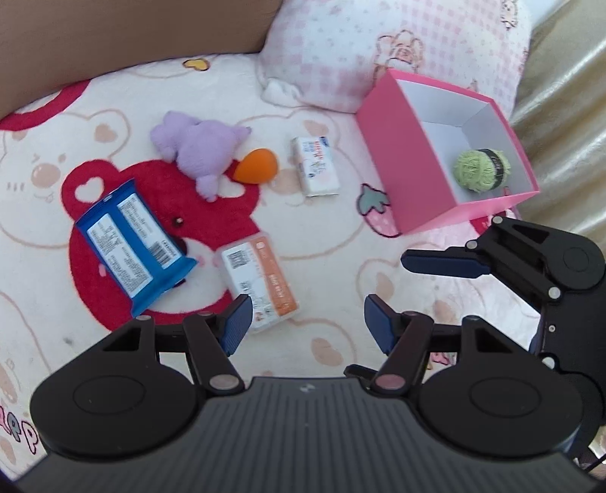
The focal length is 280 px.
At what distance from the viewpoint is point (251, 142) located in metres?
0.34

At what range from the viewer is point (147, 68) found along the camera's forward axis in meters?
0.32

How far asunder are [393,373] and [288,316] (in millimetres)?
218

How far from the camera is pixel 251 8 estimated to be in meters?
0.30

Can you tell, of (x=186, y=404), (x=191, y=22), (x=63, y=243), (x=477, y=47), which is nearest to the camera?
(x=186, y=404)

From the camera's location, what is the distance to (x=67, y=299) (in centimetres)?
21.2

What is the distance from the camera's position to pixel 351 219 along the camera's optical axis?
0.36 m

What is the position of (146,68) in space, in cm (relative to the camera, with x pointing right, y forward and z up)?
(-23.4, 31.5, 24.4)

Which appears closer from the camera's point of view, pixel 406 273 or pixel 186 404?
pixel 186 404

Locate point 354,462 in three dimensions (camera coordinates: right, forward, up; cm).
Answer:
(0.9, 3.8, -4.1)

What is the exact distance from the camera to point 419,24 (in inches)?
13.42

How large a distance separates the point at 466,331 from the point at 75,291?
0.33 m

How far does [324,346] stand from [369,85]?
365 millimetres

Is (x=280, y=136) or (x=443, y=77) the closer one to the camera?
(x=280, y=136)

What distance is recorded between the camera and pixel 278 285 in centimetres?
27.2

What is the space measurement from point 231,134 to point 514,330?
558 mm

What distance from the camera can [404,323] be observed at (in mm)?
103

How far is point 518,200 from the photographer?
1.265 feet

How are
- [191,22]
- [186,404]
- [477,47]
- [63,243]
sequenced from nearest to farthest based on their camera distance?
[186,404], [63,243], [191,22], [477,47]

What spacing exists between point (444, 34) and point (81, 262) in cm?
63.1

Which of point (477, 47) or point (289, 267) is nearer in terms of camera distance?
point (289, 267)

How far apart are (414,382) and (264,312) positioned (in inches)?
8.41

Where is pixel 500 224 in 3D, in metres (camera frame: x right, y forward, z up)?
(0.124, 0.149, 0.006)
